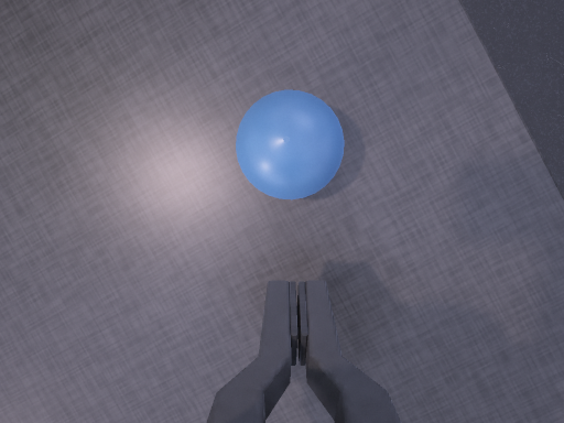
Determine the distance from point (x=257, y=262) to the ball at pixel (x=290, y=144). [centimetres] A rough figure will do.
7 centimetres
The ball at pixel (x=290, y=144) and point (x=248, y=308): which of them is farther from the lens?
point (x=248, y=308)
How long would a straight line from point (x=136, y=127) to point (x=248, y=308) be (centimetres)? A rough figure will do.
10 centimetres
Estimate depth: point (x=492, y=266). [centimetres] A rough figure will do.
17 centimetres
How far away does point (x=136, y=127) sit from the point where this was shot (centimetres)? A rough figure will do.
17 centimetres
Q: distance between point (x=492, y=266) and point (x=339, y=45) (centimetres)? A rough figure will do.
12 centimetres
